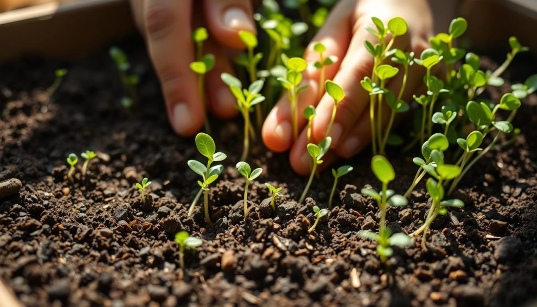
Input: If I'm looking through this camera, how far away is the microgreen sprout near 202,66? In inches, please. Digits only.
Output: 16.4
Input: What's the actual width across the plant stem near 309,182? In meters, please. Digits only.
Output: 0.002
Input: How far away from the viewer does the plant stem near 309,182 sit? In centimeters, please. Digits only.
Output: 39.0
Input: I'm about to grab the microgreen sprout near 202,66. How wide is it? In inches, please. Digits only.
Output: 0.5
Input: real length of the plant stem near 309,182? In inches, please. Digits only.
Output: 1.0
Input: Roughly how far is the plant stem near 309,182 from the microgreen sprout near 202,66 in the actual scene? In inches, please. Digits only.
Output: 3.6
